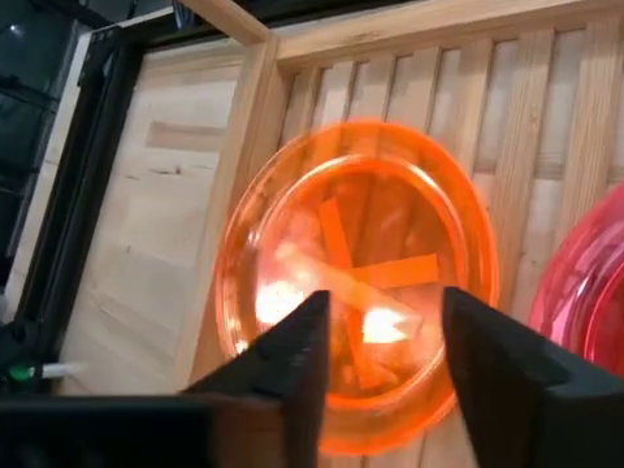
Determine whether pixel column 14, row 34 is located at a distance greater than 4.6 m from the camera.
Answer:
No
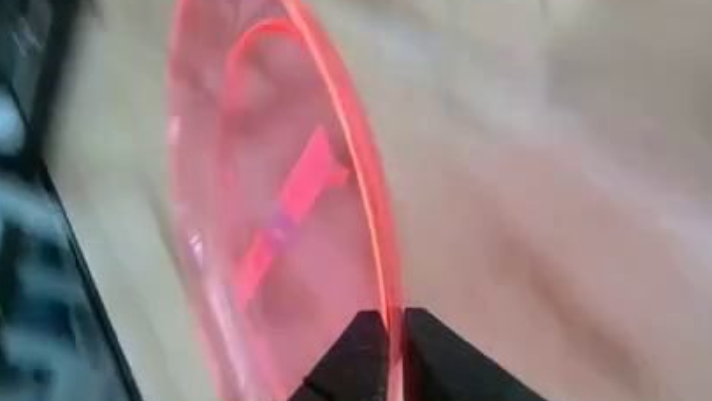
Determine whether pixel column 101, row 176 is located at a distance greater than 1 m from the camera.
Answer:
No
